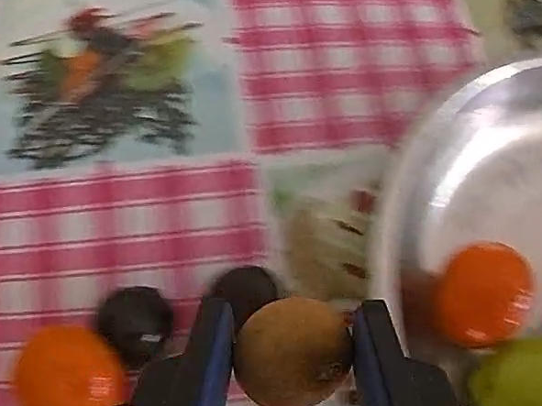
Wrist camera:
Q1. Keeping the orange at pixel 482,300 visible while masking the brown fuzzy kiwi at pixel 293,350, from which side of the image should a card slide in: right or left?
A1. Left.

Q2. Once the picture is given a quarter turn to the right, is the orange at pixel 482,300 positioned higher or lower than the brown fuzzy kiwi?
A2. Lower.

